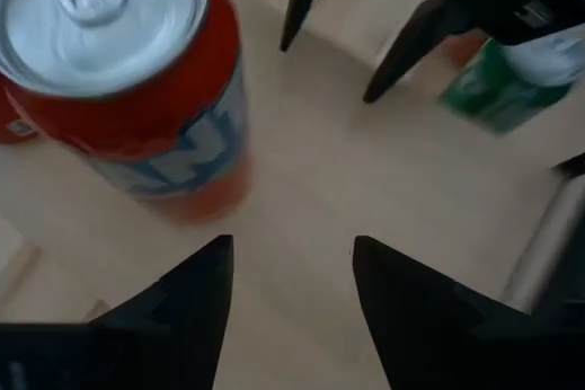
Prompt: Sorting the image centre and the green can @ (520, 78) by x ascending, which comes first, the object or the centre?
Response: the centre

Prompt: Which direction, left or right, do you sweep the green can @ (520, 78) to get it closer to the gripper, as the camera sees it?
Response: left

